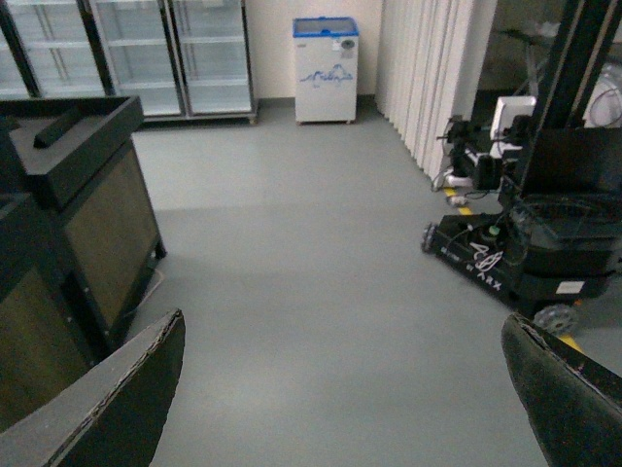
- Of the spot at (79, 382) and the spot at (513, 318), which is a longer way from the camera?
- The spot at (513, 318).
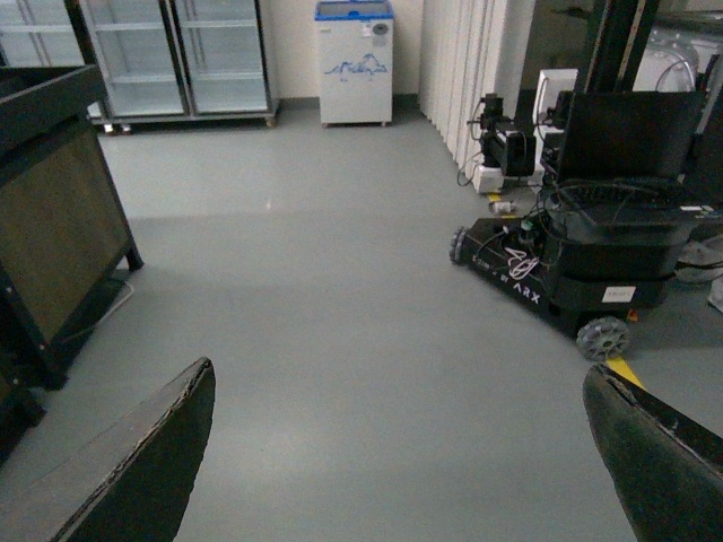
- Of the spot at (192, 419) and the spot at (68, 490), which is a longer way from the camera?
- The spot at (192, 419).
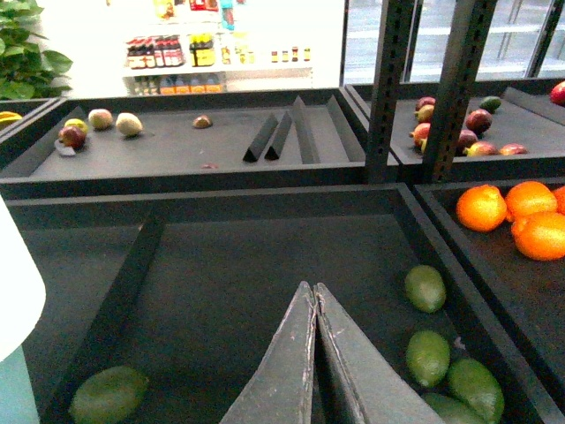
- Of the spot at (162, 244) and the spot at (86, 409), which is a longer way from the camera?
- The spot at (162, 244).
